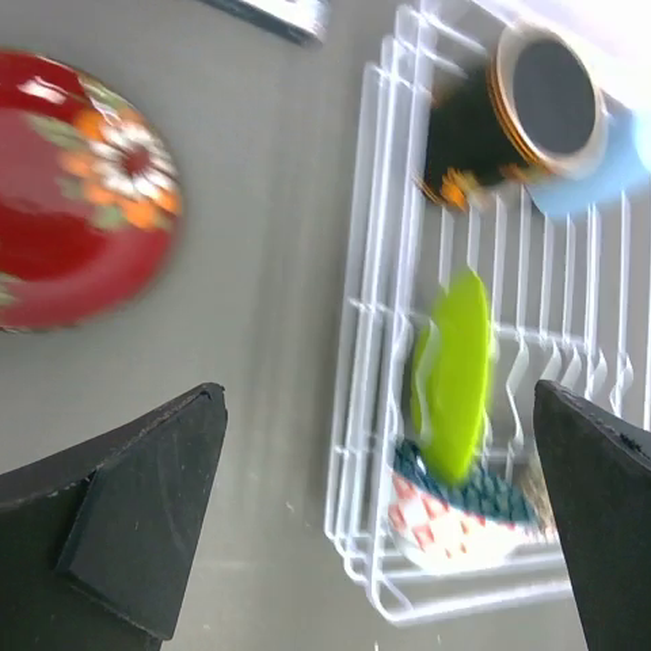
the red floral plate located at column 40, row 189 left-right offset - Left 7.7 inches.
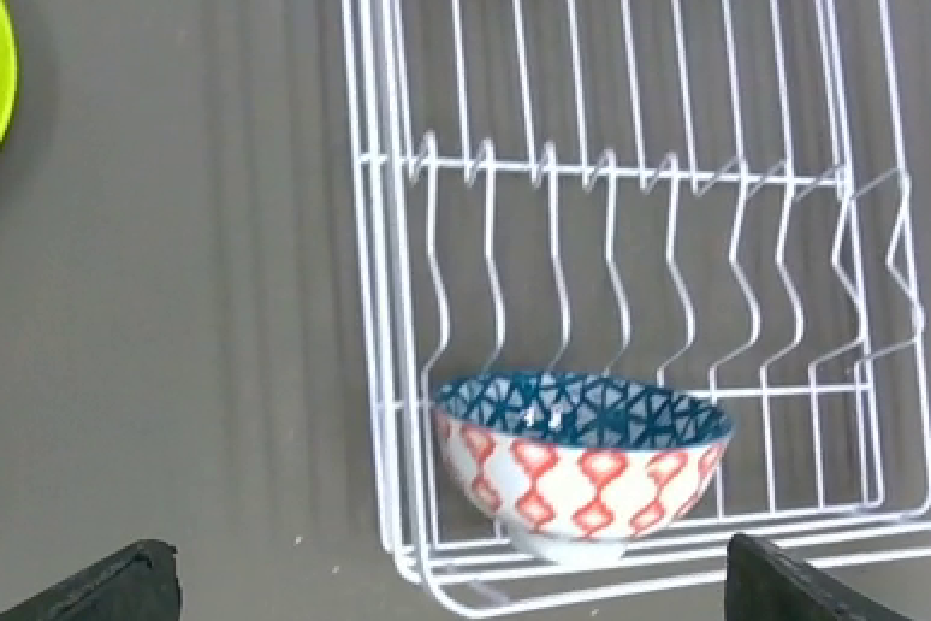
the rack located at column 691, row 169 left-right offset - Right 4.9 inches.
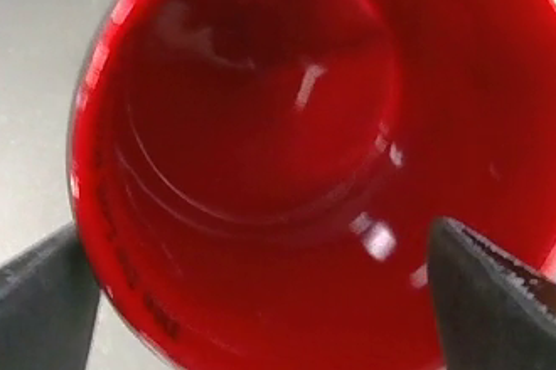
the black mug located at column 331, row 130 left-right offset - Right 0.7 inches.
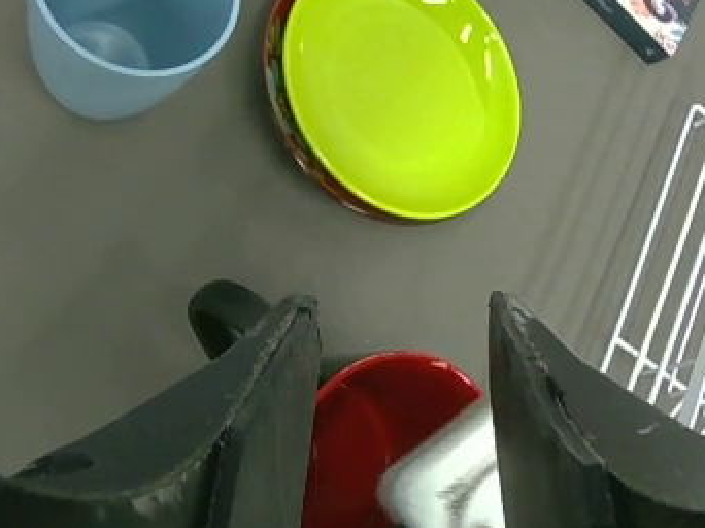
the red-rimmed plate located at column 279, row 97 left-right offset - Left 2.4 inches.
